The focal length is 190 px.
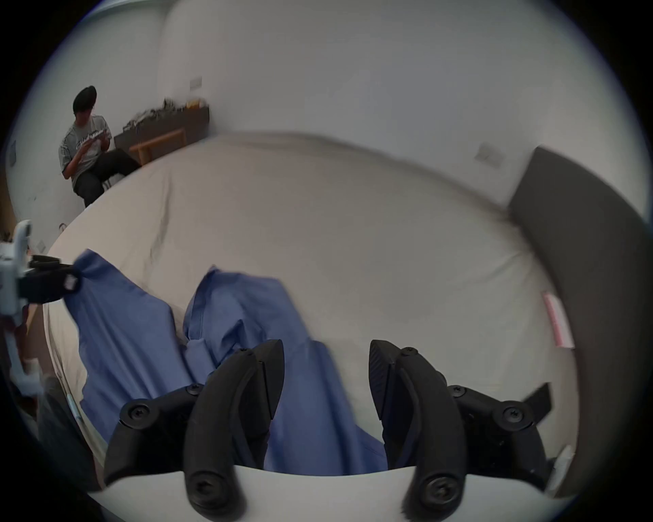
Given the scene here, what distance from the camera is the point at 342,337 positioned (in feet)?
0.842

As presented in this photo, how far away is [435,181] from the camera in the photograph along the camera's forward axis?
2.746 feet

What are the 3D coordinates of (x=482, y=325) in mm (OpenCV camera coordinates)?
(310, 128, 290)

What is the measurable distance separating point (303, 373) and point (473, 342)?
29.8 centimetres

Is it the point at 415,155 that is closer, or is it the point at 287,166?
the point at 287,166

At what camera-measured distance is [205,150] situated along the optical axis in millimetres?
788

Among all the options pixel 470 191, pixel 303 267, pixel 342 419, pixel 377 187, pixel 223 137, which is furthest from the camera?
pixel 223 137

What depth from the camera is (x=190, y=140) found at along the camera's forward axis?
111.7 cm

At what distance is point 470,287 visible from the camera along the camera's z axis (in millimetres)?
358

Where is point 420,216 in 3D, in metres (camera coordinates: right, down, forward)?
(0.286, -0.138, 0.537)

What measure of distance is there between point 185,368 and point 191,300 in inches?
4.11

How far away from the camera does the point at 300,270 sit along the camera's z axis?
0.332m

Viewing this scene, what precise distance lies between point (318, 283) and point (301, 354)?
0.410 ft

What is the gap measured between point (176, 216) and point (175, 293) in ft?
0.827

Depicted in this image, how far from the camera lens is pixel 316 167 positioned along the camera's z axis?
69.3cm

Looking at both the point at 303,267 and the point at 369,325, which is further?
the point at 303,267

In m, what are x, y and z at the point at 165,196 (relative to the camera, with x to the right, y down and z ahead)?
(-0.518, -0.210, 0.455)

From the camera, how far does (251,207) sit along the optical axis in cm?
44.8

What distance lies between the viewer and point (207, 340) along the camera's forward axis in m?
0.206

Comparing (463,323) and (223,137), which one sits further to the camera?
(223,137)

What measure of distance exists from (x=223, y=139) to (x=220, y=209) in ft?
2.935

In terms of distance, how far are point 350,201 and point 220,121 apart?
143.3cm

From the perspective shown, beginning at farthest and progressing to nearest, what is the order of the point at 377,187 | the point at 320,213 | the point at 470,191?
the point at 470,191, the point at 377,187, the point at 320,213
